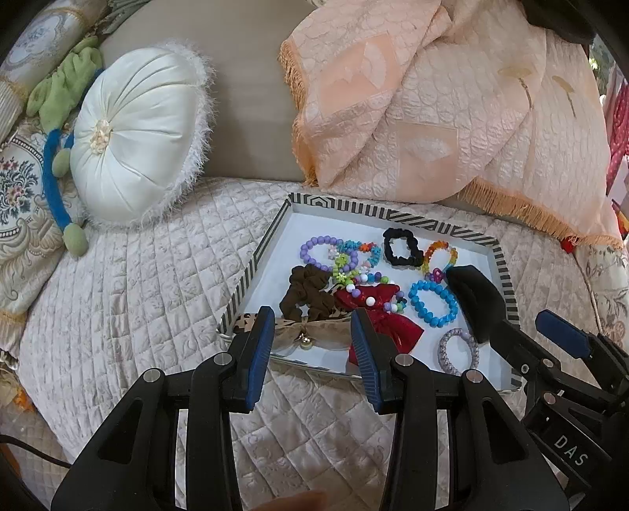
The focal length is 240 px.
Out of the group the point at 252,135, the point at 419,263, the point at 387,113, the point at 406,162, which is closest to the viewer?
the point at 419,263

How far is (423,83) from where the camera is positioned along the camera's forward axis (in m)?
0.27

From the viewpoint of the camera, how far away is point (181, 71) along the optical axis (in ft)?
0.89

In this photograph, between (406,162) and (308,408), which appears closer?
(308,408)

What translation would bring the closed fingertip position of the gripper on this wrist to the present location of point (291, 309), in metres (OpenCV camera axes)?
(-0.019, 0.018, 0.113)

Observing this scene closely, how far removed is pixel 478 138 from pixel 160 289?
0.51 metres

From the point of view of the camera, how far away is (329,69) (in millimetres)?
282

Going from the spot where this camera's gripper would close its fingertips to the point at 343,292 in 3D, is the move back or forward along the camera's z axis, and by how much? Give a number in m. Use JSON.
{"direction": "forward", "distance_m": 0.129}

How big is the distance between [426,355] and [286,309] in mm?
159

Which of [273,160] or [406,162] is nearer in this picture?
[406,162]

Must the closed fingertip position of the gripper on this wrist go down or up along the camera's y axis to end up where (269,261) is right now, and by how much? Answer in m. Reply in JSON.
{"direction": "up", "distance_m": 0.030}

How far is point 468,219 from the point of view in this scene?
37.2cm

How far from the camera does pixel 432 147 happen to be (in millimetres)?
316

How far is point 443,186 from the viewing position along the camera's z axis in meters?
0.34

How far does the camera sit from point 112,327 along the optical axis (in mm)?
240

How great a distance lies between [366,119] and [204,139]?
0.26 metres

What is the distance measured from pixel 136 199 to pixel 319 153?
320 mm

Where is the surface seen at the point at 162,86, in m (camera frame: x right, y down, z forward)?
(-0.240, -0.276, 0.262)

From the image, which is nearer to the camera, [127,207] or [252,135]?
[127,207]

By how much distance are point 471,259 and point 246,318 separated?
1.048ft

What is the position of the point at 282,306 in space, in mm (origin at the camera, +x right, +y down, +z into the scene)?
(-30, 49, 245)

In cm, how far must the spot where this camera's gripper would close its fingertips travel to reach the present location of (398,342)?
13.3

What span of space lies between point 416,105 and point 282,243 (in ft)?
0.97

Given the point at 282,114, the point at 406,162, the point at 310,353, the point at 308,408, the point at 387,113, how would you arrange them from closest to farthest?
the point at 308,408, the point at 310,353, the point at 387,113, the point at 406,162, the point at 282,114

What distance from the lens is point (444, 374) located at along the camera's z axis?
72mm

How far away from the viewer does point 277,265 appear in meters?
0.31

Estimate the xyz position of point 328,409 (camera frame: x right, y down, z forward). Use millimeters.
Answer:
(17, 143, 197)
